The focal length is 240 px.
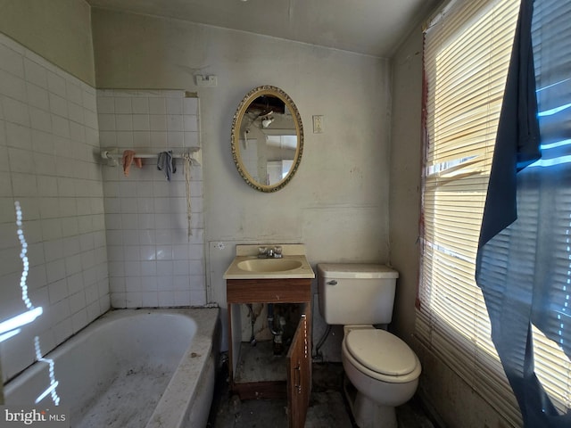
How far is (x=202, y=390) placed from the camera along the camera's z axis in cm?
120

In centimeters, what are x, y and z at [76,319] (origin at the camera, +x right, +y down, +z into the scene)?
(-127, 64, 142)

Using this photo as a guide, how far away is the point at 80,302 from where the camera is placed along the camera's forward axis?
57.3 inches

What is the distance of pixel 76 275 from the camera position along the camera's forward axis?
1433 millimetres

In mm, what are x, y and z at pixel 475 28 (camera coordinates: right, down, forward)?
(785, -770, 974)

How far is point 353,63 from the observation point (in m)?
1.68

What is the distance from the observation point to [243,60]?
165 cm

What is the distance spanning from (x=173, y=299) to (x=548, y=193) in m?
2.01

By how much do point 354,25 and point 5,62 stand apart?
5.84 ft

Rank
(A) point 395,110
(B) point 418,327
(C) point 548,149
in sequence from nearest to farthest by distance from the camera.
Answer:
(C) point 548,149 → (B) point 418,327 → (A) point 395,110

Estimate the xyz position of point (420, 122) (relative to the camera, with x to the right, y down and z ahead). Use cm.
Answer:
(78, -53, 135)

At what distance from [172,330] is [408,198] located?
1802mm

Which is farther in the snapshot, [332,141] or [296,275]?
[332,141]

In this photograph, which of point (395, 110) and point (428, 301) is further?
point (395, 110)

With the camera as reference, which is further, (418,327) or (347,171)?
(347,171)

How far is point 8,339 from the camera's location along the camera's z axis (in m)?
1.07

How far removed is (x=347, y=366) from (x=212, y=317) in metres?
0.90

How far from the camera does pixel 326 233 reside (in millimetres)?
1763

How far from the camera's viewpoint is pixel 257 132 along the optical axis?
166 cm

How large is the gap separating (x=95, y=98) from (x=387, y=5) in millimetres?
1888

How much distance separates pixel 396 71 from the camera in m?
1.61

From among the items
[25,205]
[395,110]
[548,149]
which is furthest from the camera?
[395,110]

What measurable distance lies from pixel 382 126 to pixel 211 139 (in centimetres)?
124
